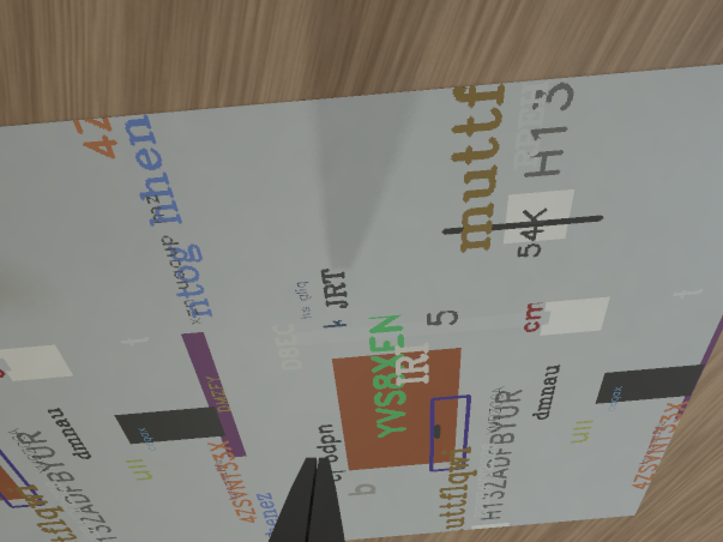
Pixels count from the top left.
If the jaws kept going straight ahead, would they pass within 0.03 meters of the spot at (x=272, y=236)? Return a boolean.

false

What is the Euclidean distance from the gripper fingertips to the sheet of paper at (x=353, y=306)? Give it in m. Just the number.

0.049

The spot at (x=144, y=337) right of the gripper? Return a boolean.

false

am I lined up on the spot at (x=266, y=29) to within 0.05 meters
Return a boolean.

false

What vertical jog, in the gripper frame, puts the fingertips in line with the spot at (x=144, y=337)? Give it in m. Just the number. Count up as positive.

0.016

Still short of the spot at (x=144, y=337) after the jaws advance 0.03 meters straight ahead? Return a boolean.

true

